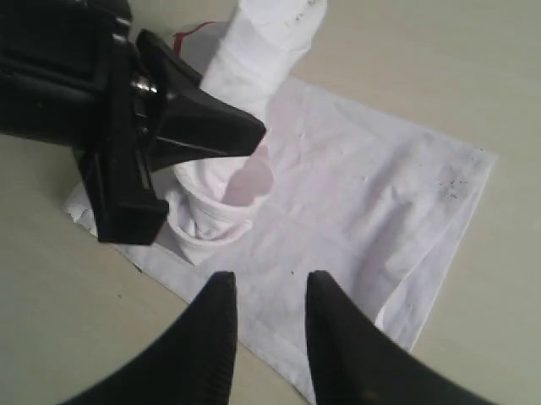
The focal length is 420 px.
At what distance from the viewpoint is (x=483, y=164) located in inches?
14.59

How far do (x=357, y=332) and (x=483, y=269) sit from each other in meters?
0.322

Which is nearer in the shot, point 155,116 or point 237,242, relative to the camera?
point 155,116

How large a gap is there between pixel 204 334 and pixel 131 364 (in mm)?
15

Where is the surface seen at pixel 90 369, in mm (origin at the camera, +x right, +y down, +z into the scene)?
(-176, 180, 414)

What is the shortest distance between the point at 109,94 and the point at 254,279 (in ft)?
0.847

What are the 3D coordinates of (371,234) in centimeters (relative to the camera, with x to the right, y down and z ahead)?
(9.2, 4.2, 37.5)

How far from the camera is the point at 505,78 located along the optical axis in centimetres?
38.6

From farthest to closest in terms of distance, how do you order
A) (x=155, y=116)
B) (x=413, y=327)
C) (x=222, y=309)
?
1. (x=413, y=327)
2. (x=155, y=116)
3. (x=222, y=309)

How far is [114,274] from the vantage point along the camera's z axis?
0.428 meters

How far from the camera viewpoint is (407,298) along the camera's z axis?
36.3 centimetres

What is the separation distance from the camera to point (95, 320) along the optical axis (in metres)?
0.423

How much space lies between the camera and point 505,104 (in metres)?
0.381

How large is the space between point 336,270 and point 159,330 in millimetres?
182

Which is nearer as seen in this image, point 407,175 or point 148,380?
point 148,380

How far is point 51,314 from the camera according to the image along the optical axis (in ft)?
1.424

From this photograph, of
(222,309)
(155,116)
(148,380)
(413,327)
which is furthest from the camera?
(413,327)

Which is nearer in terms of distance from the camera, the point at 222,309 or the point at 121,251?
the point at 222,309

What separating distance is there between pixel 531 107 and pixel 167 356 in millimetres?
406

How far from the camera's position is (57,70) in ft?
0.540

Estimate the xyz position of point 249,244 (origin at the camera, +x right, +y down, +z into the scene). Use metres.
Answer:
(-0.019, 0.055, 0.401)

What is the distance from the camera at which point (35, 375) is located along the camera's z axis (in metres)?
0.426

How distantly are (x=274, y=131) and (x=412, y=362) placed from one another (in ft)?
1.174
